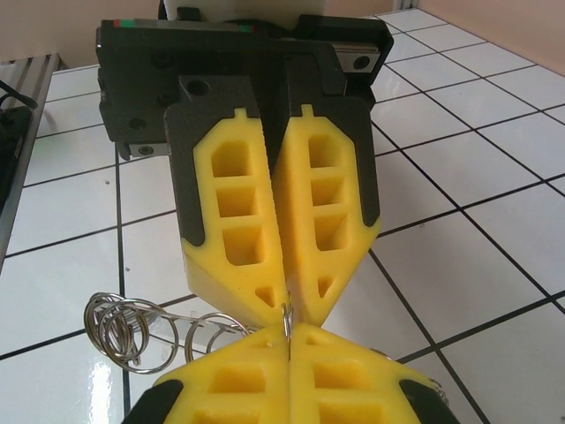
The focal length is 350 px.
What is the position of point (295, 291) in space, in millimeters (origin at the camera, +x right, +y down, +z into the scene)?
(4, 21, 99)

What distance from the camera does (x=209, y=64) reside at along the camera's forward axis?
104 mm

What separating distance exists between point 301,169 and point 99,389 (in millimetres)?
216

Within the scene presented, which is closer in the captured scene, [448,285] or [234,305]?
[234,305]

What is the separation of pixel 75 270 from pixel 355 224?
0.276 m

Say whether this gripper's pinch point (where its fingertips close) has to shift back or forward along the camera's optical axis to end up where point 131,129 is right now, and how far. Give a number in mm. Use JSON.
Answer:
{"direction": "forward", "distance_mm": 29}

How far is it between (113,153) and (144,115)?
1.076ft

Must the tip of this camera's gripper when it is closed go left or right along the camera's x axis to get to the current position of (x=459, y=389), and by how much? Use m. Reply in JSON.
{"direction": "right", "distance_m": 0.108}

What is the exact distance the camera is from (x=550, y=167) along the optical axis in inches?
13.89

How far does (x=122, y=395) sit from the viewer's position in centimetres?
22.1

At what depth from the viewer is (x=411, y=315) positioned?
9.85 inches

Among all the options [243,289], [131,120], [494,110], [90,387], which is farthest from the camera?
[494,110]

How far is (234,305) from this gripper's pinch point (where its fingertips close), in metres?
0.018

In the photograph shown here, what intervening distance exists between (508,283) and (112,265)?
318 mm

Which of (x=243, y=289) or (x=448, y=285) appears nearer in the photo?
(x=243, y=289)

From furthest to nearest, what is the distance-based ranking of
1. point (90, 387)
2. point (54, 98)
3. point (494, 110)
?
point (54, 98)
point (494, 110)
point (90, 387)

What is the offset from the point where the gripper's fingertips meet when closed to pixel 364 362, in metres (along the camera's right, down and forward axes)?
(0.014, -0.005, -0.023)

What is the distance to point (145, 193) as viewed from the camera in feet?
1.165

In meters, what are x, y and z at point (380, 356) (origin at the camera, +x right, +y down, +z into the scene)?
(0.020, 0.029, 0.072)

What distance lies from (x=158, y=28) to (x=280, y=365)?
0.314ft

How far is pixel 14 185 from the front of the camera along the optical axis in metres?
0.375

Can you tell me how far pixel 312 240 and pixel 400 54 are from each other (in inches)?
22.21

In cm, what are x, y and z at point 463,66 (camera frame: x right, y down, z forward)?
(27.3, -22.4, 51.9)

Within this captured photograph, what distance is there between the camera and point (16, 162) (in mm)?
402

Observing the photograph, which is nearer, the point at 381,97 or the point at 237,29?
the point at 237,29

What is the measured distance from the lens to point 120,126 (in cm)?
12.1

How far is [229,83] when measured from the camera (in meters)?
0.101
